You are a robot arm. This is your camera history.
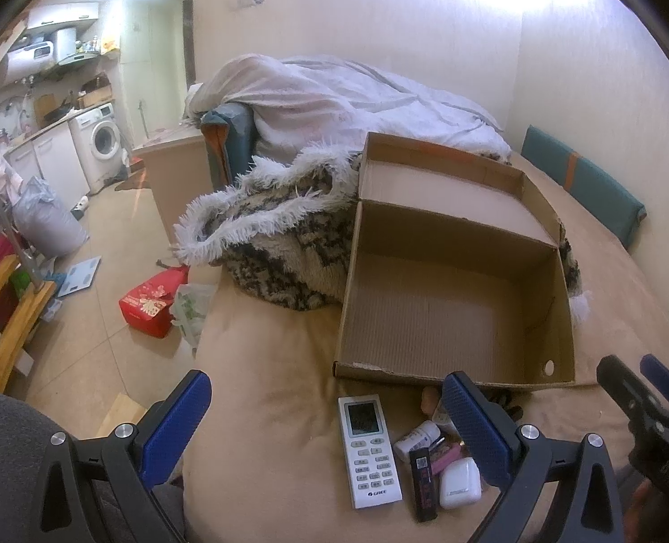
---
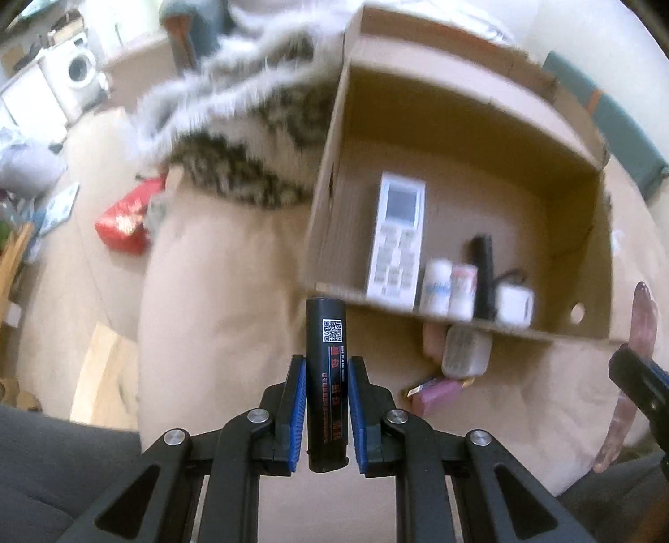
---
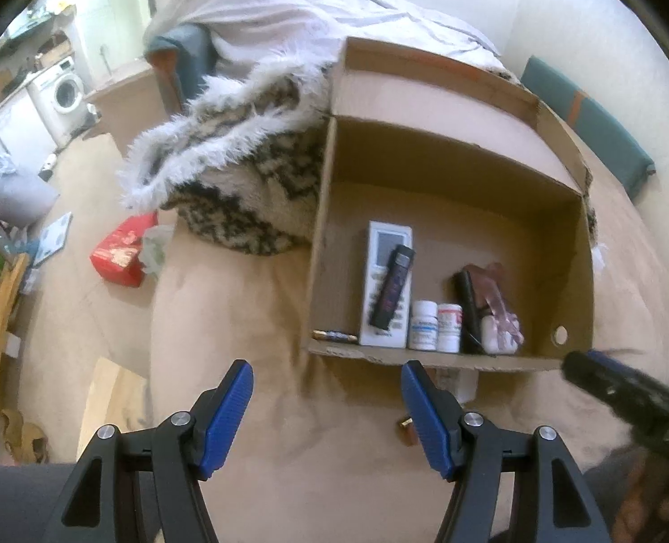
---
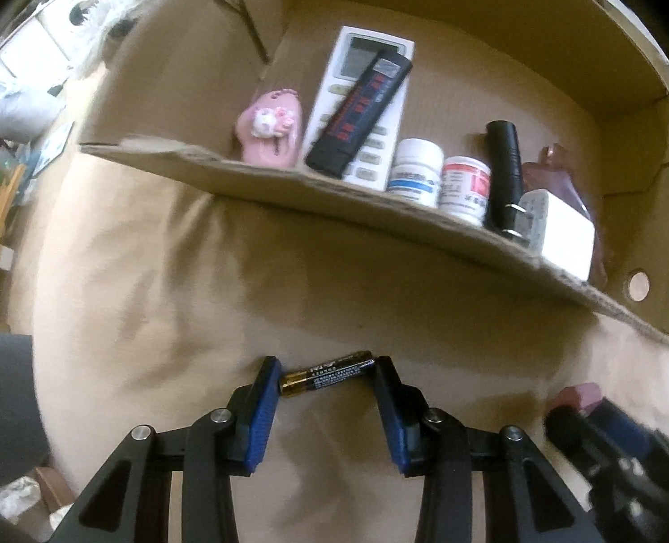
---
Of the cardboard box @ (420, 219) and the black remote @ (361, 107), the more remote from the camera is the black remote.
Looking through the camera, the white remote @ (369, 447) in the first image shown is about 22 centimeters away.
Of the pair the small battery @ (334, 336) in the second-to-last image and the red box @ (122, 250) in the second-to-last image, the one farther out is the red box.
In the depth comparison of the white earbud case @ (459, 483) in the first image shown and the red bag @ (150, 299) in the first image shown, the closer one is the white earbud case.
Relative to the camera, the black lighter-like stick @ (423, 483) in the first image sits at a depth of 19 centimeters.
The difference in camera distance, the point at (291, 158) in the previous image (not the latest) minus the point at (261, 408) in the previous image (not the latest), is 5 centimeters.
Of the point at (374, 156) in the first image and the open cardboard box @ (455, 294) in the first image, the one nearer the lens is the open cardboard box @ (455, 294) in the first image.
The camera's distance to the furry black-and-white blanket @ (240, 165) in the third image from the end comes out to 26 centimeters.
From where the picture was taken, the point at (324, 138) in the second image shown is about 25 centimeters away.
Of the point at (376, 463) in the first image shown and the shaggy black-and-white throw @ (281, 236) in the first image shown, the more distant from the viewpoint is the shaggy black-and-white throw @ (281, 236) in the first image shown.
